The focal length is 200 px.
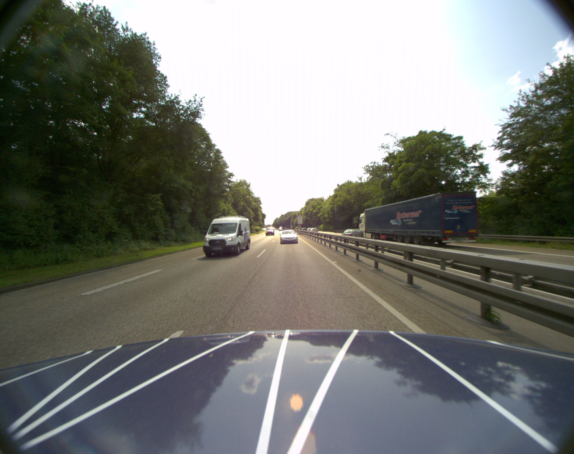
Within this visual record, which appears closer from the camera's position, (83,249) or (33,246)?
(33,246)

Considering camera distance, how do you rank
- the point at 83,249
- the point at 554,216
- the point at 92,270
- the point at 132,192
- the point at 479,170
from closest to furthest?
the point at 92,270
the point at 83,249
the point at 554,216
the point at 132,192
the point at 479,170

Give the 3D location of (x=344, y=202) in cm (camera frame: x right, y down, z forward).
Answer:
(1410, -655, 5054)

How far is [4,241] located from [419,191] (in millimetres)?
36691

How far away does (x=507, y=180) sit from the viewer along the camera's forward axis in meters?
16.4

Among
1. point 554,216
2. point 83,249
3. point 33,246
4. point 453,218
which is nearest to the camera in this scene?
point 33,246

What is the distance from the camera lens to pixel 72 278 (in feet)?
25.8

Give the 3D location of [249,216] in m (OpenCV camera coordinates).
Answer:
(-10.67, -3.43, 55.30)

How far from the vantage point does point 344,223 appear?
61294 mm

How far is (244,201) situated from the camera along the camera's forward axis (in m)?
57.3

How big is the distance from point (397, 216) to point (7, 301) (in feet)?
77.2

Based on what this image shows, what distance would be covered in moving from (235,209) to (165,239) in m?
35.9

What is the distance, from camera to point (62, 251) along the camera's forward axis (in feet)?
35.9

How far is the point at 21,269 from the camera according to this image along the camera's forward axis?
8345 mm

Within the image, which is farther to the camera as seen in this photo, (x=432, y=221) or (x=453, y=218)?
(x=432, y=221)

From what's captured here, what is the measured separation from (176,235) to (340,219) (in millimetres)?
54171

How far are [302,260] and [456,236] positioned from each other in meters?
10.7

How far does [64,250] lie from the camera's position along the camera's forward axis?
10.9 meters

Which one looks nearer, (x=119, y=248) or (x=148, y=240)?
(x=119, y=248)

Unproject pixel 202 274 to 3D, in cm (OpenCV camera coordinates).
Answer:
(-327, 174, 772)

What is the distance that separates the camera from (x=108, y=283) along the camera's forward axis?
271 inches

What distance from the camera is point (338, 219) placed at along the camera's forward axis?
67371 millimetres

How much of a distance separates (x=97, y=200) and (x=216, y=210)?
2217cm
